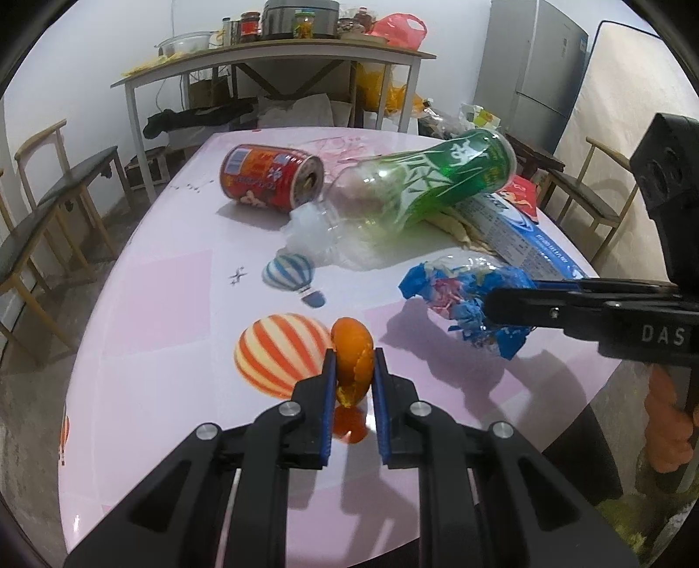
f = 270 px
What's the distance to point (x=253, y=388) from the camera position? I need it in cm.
14.1 cm.

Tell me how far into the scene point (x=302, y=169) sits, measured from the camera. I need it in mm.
219 mm.

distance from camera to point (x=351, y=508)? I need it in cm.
10.3 cm.

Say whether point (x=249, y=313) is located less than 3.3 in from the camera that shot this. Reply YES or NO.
NO.

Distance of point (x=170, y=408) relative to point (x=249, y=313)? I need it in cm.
8.4 cm.

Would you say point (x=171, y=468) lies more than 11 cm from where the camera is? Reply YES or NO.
NO.

